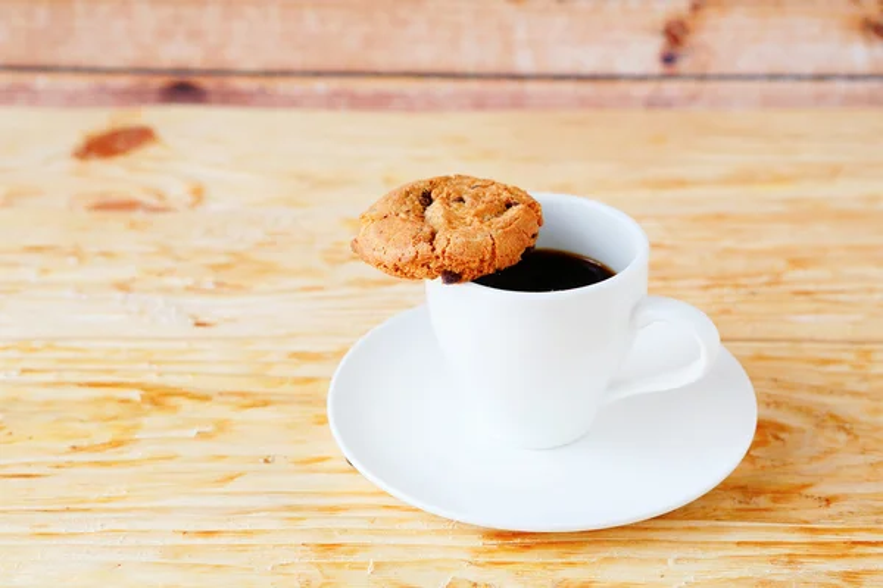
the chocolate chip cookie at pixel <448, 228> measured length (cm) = 6.0
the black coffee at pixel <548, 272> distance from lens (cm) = 52.9
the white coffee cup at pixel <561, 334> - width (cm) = 7.0
